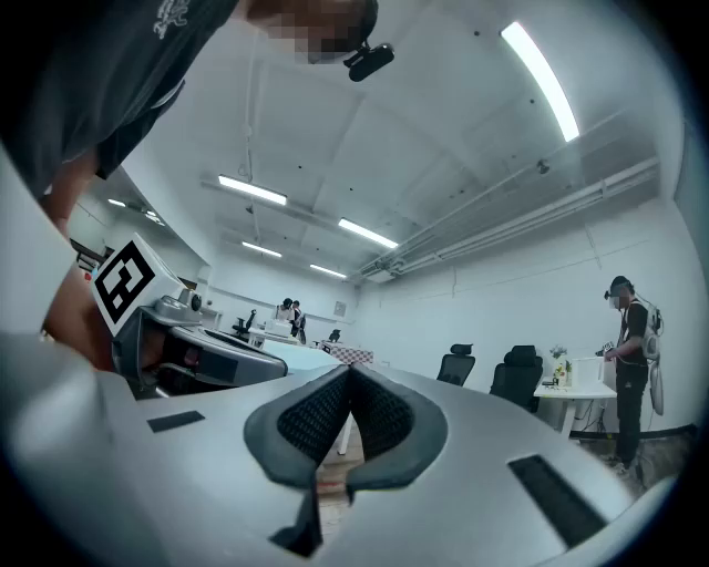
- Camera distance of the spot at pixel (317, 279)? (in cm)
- 606.8cm.
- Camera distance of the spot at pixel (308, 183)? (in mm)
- Somewhere near 2933mm.
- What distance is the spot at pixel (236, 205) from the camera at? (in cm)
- Roughly 359.0cm.
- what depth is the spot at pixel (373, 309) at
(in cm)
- It's roughly 539.9cm from the lens.
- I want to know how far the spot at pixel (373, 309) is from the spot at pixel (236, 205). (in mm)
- The distance is about 5002mm.
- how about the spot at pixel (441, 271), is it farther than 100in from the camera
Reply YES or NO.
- YES
